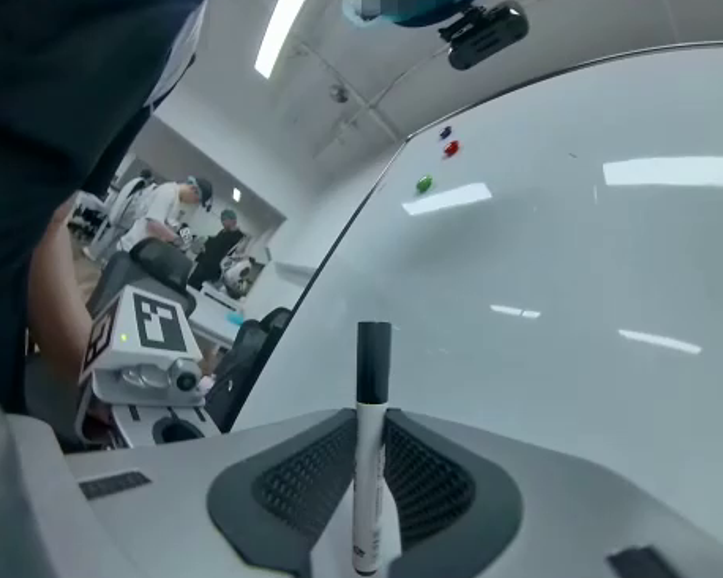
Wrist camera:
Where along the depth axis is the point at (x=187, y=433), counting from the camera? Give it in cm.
16.0 centimetres
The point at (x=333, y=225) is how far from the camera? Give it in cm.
178.1 centimetres
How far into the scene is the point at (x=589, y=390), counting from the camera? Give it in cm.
9.0 centimetres
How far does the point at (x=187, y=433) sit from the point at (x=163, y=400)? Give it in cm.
3.4 centimetres
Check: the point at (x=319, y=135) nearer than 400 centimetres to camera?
yes
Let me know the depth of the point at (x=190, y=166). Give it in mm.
2795 millimetres
